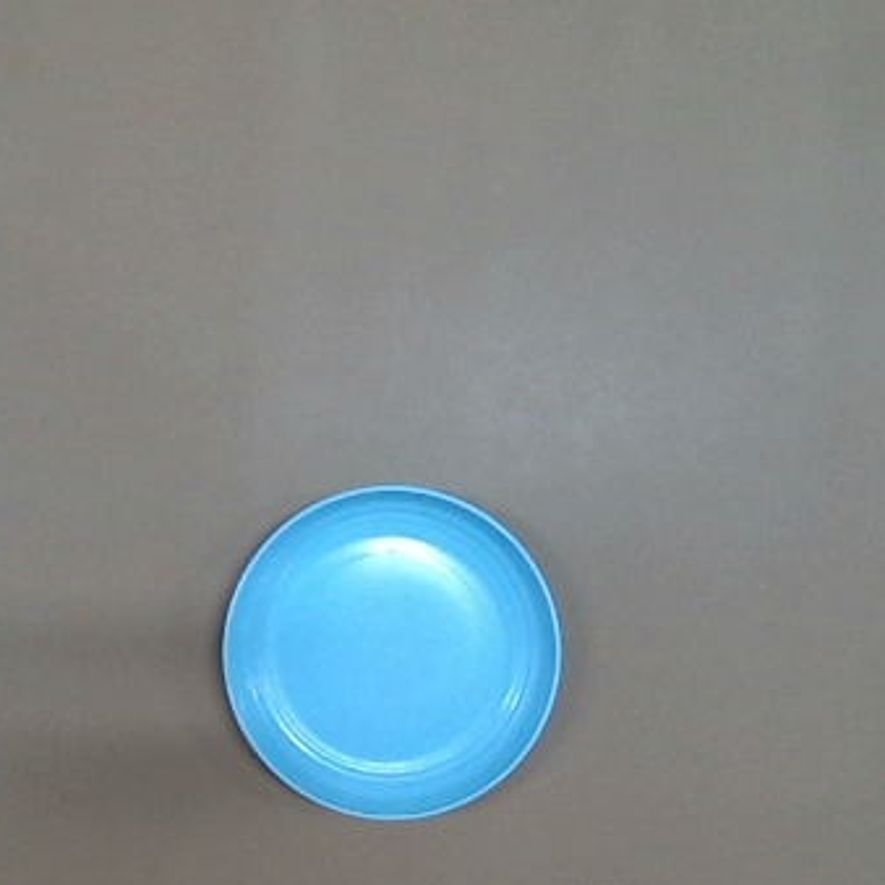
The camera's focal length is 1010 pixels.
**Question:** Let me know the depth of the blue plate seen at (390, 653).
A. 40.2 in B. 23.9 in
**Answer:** B

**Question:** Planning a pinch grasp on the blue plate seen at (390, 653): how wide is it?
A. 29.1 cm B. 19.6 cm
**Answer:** B

